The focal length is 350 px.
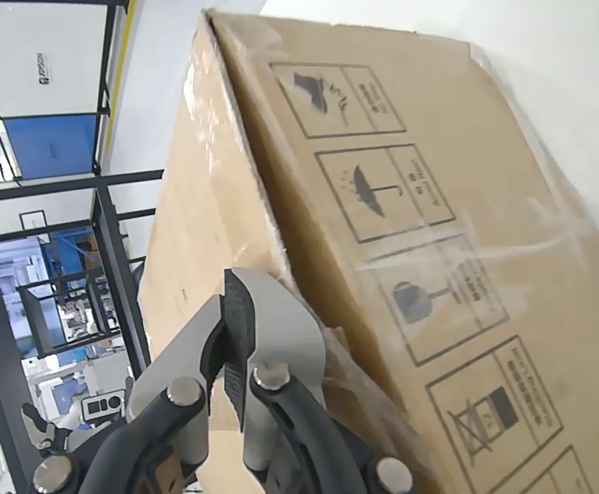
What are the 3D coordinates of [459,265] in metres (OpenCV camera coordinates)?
(0.053, 0.007, 0.128)

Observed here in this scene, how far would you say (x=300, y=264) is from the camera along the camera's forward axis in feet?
0.390

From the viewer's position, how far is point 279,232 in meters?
0.113

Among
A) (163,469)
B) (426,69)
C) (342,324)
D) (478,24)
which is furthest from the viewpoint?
(478,24)

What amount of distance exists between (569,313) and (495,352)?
0.057 metres

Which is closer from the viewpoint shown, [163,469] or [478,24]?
[163,469]

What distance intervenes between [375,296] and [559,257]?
0.104 meters

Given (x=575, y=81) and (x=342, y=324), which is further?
(x=575, y=81)

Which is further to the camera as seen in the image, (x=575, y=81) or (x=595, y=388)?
(x=575, y=81)

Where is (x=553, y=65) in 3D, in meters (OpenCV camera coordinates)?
(0.128, -0.091, 0.199)

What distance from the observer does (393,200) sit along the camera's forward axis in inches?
4.92

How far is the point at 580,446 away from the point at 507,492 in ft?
0.136

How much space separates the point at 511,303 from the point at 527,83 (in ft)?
0.449

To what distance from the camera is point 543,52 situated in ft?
0.659

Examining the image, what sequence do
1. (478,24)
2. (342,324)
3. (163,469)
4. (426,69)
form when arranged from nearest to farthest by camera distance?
1. (163,469)
2. (342,324)
3. (426,69)
4. (478,24)

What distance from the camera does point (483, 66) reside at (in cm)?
21.5

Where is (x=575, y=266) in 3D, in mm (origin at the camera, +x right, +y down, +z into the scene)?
(119, 9, 169)

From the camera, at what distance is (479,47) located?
22.4 centimetres

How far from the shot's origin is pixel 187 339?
95 mm

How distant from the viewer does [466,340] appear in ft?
0.376

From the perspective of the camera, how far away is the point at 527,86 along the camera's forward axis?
210mm

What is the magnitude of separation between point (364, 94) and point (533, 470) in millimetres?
136

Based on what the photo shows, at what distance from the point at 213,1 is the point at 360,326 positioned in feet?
6.502
